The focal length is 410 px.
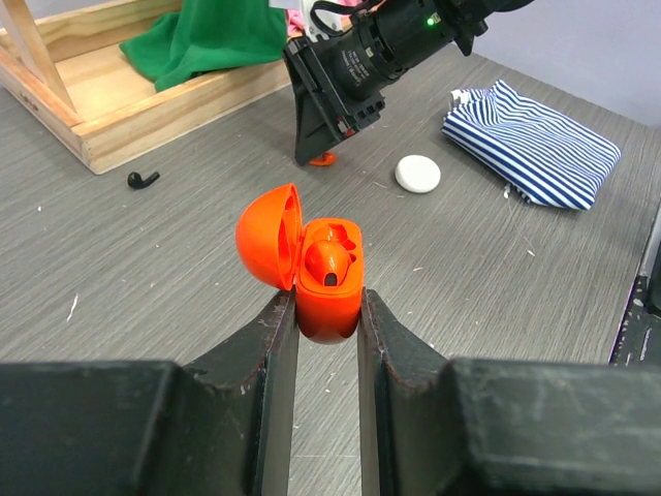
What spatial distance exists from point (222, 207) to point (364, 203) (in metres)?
0.144

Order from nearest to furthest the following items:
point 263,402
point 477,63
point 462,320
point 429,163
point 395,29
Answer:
point 263,402 → point 395,29 → point 462,320 → point 429,163 → point 477,63

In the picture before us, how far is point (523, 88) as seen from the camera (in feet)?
1.998

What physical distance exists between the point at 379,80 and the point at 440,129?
0.202 meters

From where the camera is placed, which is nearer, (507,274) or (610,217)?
(507,274)

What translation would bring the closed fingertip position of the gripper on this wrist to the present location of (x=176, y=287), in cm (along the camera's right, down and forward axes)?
(-12.9, 1.5, 19.2)

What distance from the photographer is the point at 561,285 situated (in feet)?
1.262

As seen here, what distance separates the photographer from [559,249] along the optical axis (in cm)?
41.3

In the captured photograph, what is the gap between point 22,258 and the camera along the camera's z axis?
0.344m

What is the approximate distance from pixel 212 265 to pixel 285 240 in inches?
10.08

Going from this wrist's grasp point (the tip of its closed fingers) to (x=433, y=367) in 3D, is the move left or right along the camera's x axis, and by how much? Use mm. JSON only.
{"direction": "right", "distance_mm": 22}

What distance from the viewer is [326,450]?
10.89 inches

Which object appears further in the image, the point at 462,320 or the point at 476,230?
the point at 476,230

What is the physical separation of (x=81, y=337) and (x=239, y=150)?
0.249 meters

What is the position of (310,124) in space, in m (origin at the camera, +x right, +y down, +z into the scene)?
(-0.020, -0.124, 0.403)

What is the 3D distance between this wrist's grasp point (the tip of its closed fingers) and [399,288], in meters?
0.225

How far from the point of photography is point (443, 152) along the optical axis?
49.2 cm

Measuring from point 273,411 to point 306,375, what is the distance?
0.234 m

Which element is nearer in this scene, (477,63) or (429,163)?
(429,163)

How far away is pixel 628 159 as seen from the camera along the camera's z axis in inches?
20.57

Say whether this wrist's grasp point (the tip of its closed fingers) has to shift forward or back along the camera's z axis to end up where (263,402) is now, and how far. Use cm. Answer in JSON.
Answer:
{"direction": "back", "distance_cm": 7.8}

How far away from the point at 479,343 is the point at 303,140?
0.850ft

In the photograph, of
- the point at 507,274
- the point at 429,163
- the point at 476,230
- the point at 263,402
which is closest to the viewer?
the point at 263,402

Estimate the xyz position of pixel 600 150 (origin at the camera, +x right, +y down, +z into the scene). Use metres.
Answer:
(0.337, -0.124, 0.501)

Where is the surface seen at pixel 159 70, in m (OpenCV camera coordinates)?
(-0.218, -0.228, 0.512)

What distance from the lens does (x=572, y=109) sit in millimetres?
588

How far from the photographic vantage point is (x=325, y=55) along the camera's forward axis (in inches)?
13.90
